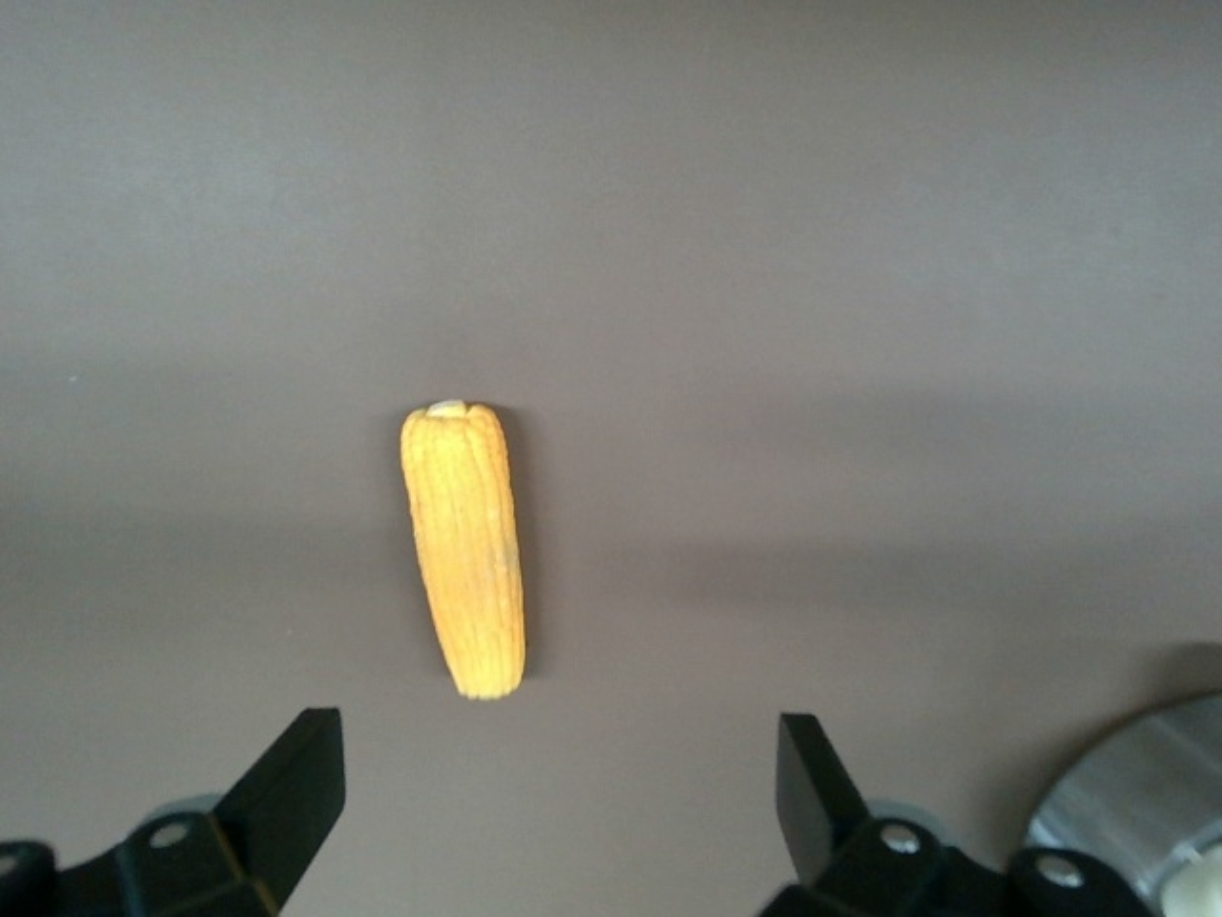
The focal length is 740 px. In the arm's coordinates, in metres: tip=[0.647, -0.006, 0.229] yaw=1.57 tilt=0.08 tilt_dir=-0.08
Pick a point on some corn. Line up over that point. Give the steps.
Corn: at (455, 457)
Where the gripper would land: (593, 486)
Error right in the image ≈ -0.063 m
Error up in the image ≈ 0.026 m
Image right, in the arm's axes = (cos(yaw), sin(yaw)) = (cos(1.57), sin(1.57)) = (0.001, 1.000)
Image up, in the arm's axes = (-sin(yaw), cos(yaw)) = (-1.000, 0.001)
Move = error right * image right + error up * image up = -0.063 * (0.001, 1.000) + 0.026 * (-1.000, 0.001) = (-0.026, -0.063) m
Goal = tip + move = (0.647, -0.006) + (-0.026, -0.063) = (0.621, -0.069) m
Distance to move = sqrt((-0.026)^2 + (-0.063)^2) = 0.068 m
Already lined up (within 0.02 m)? 0.068 >= 0.02, so no
